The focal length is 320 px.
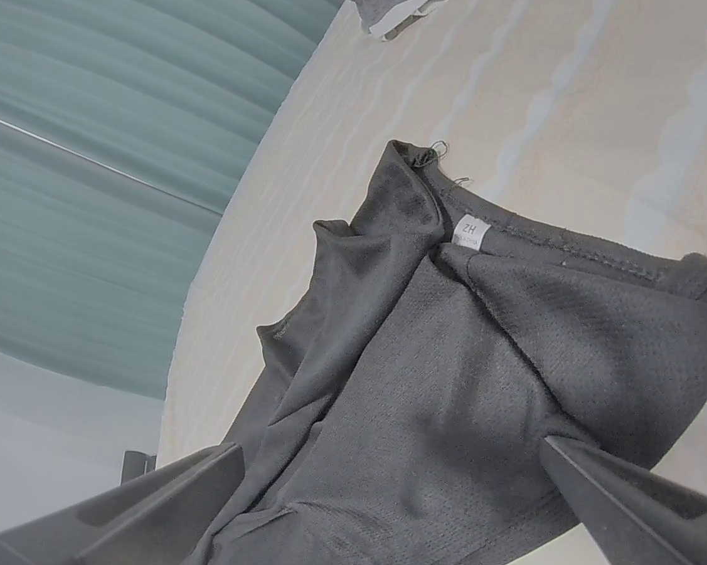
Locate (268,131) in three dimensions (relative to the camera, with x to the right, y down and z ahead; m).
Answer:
(-0.315, -0.549, 1.114)

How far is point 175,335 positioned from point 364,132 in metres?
2.188

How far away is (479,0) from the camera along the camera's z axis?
223 millimetres

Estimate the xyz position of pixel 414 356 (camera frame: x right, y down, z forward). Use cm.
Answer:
(2.6, 3.2, 13.7)

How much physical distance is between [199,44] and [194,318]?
4.022 ft

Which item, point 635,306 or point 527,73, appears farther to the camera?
point 527,73

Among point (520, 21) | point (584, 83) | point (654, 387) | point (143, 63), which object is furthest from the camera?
point (143, 63)

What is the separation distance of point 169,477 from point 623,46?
235 millimetres

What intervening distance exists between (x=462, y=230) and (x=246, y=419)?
27.3 cm

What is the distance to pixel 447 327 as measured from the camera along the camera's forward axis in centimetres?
12.8

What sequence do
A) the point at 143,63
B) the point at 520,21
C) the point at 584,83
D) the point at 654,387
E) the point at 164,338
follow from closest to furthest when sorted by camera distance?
the point at 654,387, the point at 584,83, the point at 520,21, the point at 143,63, the point at 164,338

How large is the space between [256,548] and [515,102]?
13.71 inches

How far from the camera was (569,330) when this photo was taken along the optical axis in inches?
3.46

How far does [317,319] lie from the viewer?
0.246 metres

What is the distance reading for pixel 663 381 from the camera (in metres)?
0.060

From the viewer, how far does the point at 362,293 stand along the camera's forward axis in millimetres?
193

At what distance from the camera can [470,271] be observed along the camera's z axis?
12.9 cm

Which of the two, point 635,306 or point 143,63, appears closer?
point 635,306

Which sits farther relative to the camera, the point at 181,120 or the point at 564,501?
the point at 181,120

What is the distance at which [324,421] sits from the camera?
18.9 cm

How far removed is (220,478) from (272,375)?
20.6cm

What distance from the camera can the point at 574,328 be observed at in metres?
0.087

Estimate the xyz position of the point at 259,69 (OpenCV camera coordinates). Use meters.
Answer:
(-0.457, -0.996, 1.346)
